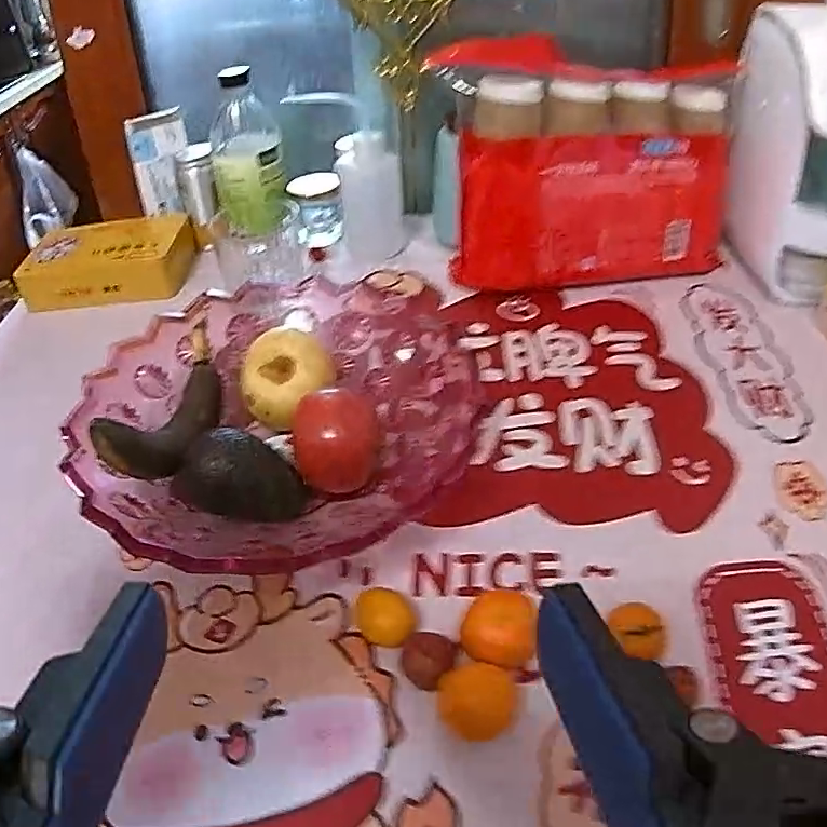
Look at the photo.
If the photo is revealed on screen with an upward wipe, which of the dimpled mandarin near column 381, row 612 or the red apple shows up first?
the dimpled mandarin
If the robot finishes with the red apple and moves on to the orange near column 477, row 695, is its sideways motion in the image to the left or right?
right
Which of the red apple or the orange near column 477, row 695 would come nearer the other if slid rightward in the camera's view?
the red apple
Splitting the image down the middle, would the right piece hold less or more of the yellow box near column 118, row 261 than the left piece?
less
